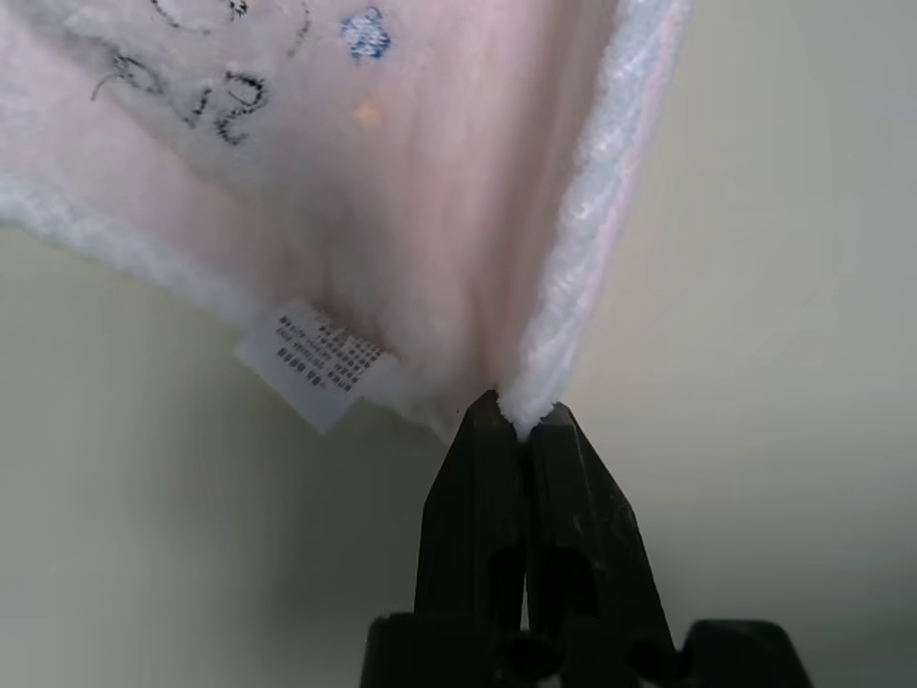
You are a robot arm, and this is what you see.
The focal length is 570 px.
Input: How wide is the small white tag from the gripper's point of view?
(A) 4.3 cm (B) 2.7 cm
Output: B
Input: Work out how far the small white tag is from the camera's viewpoint.
(A) 13.1 cm (B) 7.3 cm
Output: A
